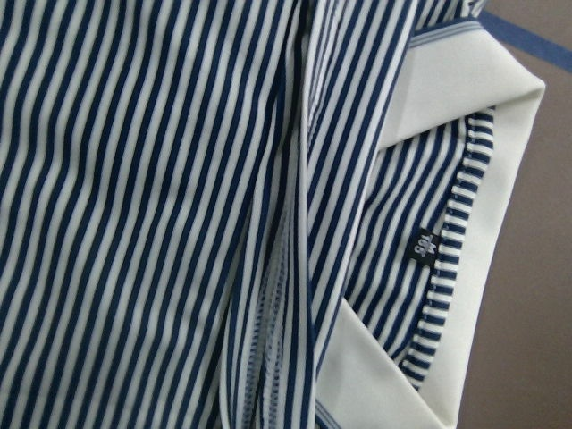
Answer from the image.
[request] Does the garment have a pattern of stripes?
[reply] Yes, it is covered in stripes.
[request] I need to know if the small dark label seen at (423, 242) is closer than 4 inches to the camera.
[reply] no
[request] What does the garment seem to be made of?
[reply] Woven or knit fabric
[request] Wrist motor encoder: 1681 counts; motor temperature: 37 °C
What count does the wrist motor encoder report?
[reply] The wrist motor encoder reports 1681 counts.
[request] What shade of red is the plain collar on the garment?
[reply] The plain collar isn't red; it is white or cream.
